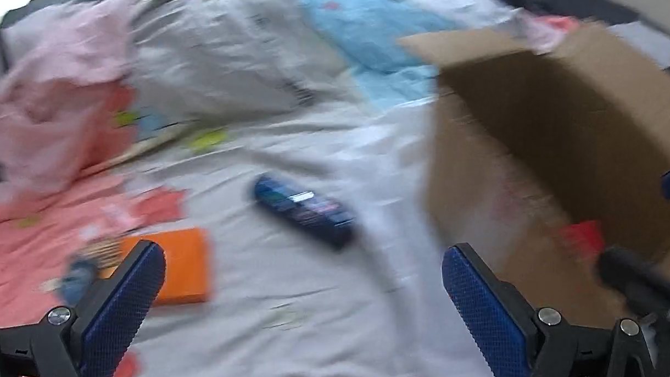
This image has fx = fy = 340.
How wide do my fingers need to spread to hold the dark blue oblong packet? [millimeters] Roughly is fine. Leave out the unit.
44
Which has the larger distance to the camera, the grey sheet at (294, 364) or the flat orange box?
flat orange box
Please determine how far apart the flat orange box at (182, 266) and the dark blue oblong packet at (302, 211) are. [millimeters] Roughly is fine. Leave out the unit.
137
